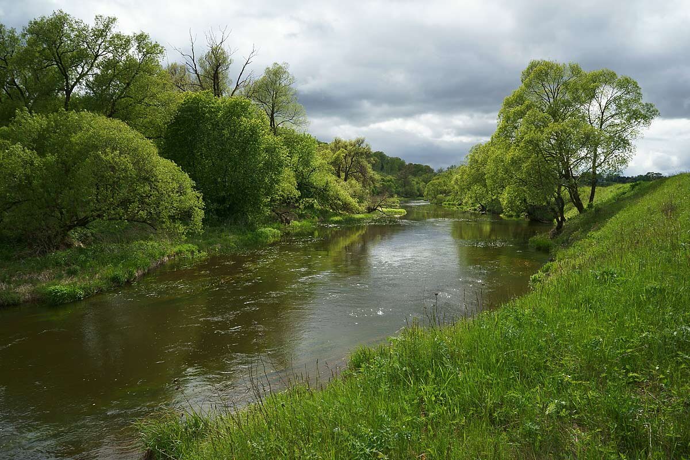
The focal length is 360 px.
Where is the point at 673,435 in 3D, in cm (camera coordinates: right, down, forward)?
(313, 196, 344)

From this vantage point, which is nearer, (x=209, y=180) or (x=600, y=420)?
(x=600, y=420)

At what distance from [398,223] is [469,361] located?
4376cm

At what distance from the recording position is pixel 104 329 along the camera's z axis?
12656 mm

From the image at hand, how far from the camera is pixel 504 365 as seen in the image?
5750 millimetres

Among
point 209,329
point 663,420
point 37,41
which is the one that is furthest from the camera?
point 37,41

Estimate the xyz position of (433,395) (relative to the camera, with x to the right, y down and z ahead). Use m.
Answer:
(1.30, 2.41, 5.28)

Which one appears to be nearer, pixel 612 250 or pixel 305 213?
pixel 612 250

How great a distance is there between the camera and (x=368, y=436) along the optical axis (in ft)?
14.2

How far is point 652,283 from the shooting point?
7637 mm

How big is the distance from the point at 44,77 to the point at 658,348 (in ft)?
122

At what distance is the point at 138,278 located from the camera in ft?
63.4

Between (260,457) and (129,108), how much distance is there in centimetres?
3312

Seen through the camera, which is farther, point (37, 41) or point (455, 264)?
point (37, 41)

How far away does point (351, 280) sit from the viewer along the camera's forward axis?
18750mm

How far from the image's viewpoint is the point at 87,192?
62.6 feet

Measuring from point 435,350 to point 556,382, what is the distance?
2258mm

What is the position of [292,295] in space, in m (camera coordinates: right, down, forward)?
(-2.33, 2.92, 16.22)

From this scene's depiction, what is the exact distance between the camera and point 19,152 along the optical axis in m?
18.0

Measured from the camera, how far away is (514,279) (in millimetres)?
17312

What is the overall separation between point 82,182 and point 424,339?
19.8 m

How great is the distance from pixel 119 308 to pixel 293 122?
131ft

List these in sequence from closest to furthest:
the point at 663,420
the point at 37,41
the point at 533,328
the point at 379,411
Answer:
the point at 663,420, the point at 379,411, the point at 533,328, the point at 37,41
